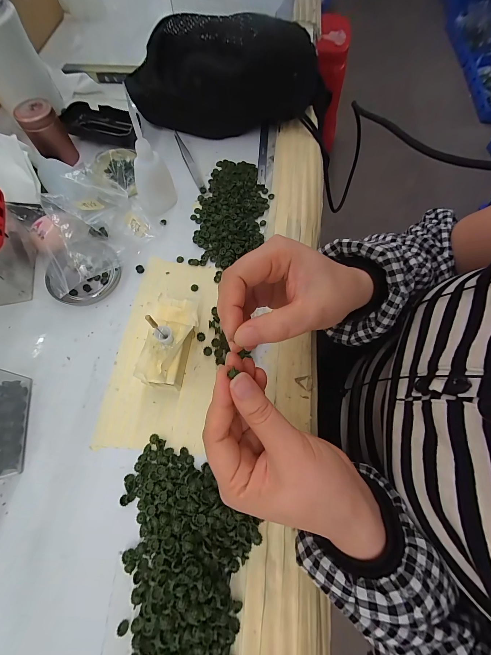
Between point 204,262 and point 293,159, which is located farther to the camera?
point 293,159

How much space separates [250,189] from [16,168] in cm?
27.5

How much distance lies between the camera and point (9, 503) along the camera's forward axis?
8.53 inches

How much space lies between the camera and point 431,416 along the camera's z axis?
0.656 feet

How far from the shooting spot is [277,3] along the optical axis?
27.00 inches

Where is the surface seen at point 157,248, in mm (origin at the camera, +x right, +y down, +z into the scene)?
(-106, -94, 304)

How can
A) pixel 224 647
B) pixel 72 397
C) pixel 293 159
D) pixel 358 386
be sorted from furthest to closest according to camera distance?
pixel 293 159, pixel 358 386, pixel 72 397, pixel 224 647

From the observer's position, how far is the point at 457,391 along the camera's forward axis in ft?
0.62

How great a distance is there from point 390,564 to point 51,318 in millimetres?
349

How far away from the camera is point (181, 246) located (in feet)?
1.01

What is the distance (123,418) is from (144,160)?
10.31 inches

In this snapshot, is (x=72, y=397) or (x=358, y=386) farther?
(x=358, y=386)

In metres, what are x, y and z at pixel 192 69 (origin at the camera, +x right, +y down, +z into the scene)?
(-0.066, -0.311, 0.306)

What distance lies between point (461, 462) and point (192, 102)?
0.46 metres

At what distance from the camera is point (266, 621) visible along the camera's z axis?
7.75 inches

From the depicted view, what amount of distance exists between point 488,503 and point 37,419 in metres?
0.34

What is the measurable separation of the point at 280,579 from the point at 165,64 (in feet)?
1.76

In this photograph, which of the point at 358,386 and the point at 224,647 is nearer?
the point at 224,647

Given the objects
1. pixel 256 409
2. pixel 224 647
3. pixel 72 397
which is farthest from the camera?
pixel 72 397

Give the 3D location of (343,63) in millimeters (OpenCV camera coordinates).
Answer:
(387, -1073, 1074)

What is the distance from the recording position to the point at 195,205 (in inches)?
13.12

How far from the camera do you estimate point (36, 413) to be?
0.24 metres

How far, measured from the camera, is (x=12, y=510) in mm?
215
